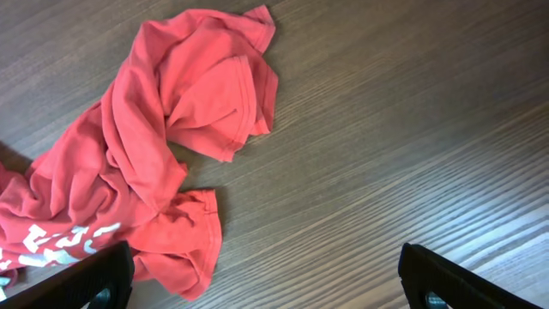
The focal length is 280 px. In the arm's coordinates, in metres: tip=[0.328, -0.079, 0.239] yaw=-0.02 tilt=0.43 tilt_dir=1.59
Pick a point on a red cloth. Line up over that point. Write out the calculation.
Red cloth: at (94, 196)
Going straight down, the gripper lands at: (276, 181)
Offset right in the picture ≈ -0.203 m
Offset up in the picture ≈ -0.014 m
Picture right, in the arm's axes = (cos(yaw), sin(yaw)) = (cos(-0.02), sin(-0.02)) = (1.000, -0.020)
Picture up, in the arm's axes = (-sin(yaw), cos(yaw)) = (0.020, 1.000)
Move = offset right × picture right + offset up × picture up = -0.203 × (1.000, -0.020) + (-0.014) × (0.020, 1.000) = (-0.203, -0.010) m
Target = tip + move = (0.328, -0.079) + (-0.203, -0.010) = (0.125, -0.089) m
Length of the move = √((-0.203)² + (-0.010)²) = 0.203 m
Already lined up (within 0.02 m)? 0.203 ≥ 0.02, so no
